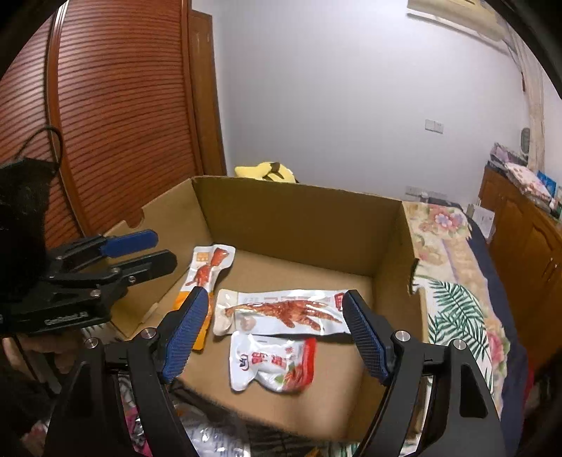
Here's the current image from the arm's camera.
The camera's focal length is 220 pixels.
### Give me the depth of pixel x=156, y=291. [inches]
I'd estimate 10.6 inches.

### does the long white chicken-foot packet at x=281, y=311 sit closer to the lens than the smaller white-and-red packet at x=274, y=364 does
no

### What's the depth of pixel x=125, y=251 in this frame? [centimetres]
Roughly 17.4 centimetres from the viewpoint.

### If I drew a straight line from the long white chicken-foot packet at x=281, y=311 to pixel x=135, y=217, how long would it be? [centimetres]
It's about 83.3 centimetres.

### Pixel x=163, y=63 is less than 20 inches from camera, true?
no

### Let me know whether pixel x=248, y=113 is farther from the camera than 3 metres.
no

